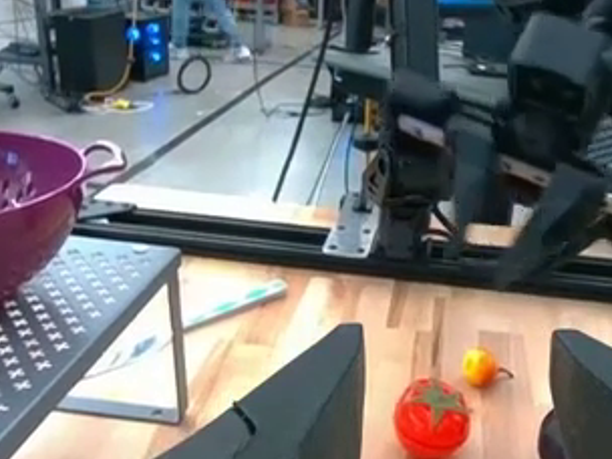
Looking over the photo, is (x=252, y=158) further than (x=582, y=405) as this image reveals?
Yes

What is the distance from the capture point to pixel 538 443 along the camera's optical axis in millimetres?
432

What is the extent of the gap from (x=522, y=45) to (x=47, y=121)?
3.805m

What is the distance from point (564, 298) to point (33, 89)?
4.260m

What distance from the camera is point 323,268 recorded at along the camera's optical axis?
2.325 ft

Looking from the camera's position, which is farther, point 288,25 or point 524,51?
point 288,25

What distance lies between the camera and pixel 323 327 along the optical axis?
1.985 feet

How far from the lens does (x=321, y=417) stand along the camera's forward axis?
0.240ft

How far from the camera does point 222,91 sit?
14.762 ft

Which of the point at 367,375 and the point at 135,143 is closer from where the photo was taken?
the point at 367,375

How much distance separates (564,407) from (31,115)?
415.8 cm

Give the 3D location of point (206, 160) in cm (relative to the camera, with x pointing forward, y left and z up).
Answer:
(334.8, 47.9, 34.4)

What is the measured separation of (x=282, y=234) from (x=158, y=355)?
23.8 centimetres

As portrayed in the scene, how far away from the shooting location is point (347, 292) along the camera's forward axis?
66.4 centimetres

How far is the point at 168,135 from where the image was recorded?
3.648m

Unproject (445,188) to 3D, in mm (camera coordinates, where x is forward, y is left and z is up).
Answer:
(644, -141, 42)

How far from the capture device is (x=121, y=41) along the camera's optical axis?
4.275 metres
